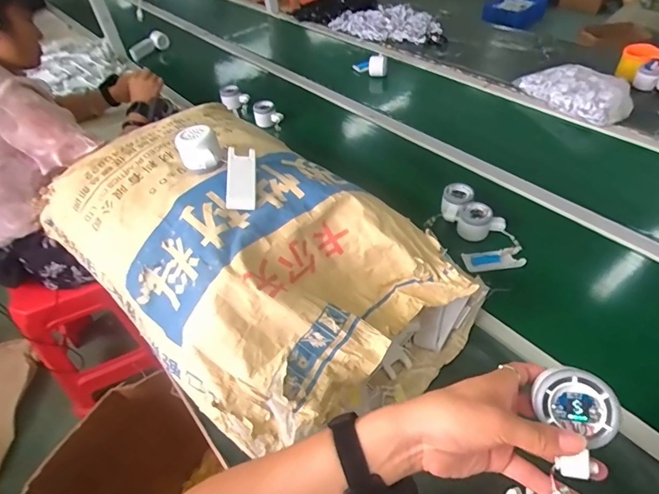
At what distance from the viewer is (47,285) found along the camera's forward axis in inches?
49.27

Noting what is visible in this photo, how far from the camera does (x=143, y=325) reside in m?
0.601

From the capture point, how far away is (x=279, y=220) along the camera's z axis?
56.6 cm

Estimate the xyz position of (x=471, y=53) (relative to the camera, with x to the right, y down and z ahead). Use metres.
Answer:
(0.513, -0.697, 1.511)

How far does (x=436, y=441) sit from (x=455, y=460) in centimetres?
2.4

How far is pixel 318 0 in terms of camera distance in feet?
6.835

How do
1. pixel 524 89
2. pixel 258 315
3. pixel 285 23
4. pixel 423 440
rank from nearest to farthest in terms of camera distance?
1. pixel 423 440
2. pixel 258 315
3. pixel 524 89
4. pixel 285 23

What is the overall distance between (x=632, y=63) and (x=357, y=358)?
51.63 inches

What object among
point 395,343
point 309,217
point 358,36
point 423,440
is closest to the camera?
point 423,440

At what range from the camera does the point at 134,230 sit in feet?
2.038

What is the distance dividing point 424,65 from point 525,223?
2.545 feet

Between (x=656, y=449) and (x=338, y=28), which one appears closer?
(x=656, y=449)

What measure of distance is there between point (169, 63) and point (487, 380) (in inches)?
81.70

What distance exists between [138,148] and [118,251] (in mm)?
206

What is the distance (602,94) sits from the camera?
1.064 m

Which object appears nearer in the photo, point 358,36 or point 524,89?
point 524,89

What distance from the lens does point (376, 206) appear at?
0.607 m

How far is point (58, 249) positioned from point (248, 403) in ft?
3.156

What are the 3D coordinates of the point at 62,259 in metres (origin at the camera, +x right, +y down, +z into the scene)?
(-0.763, 0.035, 1.196)

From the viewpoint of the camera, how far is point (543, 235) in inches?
66.57

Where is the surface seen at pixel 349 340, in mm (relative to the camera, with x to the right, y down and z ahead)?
(24, 114, 510)

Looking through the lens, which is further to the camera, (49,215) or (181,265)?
(49,215)

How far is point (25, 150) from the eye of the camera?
105.6 centimetres
